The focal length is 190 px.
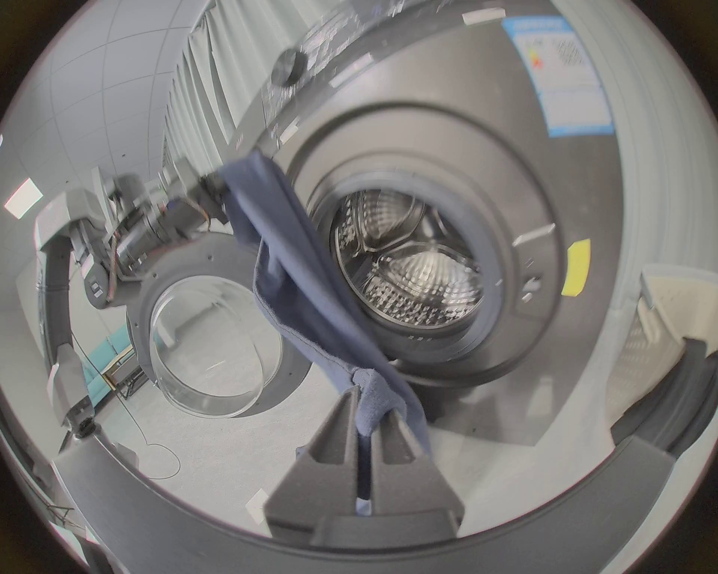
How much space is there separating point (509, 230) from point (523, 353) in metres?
0.170

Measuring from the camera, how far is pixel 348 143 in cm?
20.3

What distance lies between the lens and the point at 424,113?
14.0 cm

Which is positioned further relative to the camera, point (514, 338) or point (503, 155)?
point (514, 338)

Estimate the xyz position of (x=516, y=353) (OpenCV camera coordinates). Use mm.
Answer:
(215, 93, 212)

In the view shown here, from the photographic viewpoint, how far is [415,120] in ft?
0.489

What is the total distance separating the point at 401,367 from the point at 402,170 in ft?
1.172

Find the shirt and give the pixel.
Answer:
[300, 276]

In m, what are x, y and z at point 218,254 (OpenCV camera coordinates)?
(-0.266, -0.059, 0.313)

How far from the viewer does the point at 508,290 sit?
0.614 feet

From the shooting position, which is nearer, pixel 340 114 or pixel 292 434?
pixel 340 114

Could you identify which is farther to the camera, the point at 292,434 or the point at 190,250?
the point at 292,434

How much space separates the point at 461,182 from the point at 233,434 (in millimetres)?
1094

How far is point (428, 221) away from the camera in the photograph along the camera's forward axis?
18.98 inches

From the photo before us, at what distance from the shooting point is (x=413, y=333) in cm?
39.5

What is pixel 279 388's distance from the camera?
1.379 feet

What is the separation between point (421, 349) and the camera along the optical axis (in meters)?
0.340

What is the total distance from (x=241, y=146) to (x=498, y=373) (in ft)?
1.952
